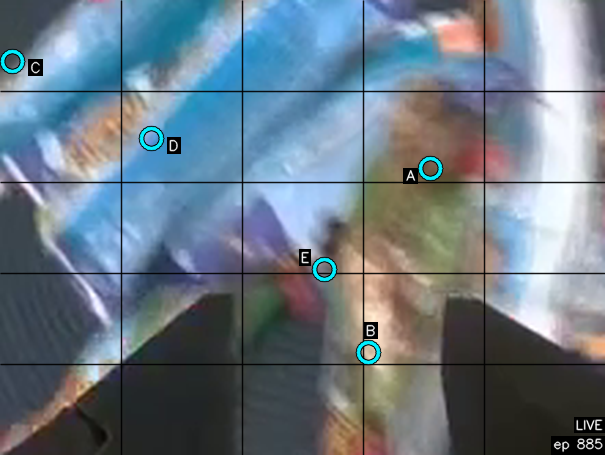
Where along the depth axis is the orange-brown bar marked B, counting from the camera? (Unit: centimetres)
about 24.1 centimeters
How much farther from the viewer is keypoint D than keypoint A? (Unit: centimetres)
about 3.9 centimeters
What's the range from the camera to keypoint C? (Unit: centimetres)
about 33.0 centimeters
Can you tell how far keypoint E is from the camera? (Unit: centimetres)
about 25.9 centimeters
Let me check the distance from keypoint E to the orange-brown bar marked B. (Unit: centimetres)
about 3.0 centimeters
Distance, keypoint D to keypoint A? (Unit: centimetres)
about 8.8 centimeters
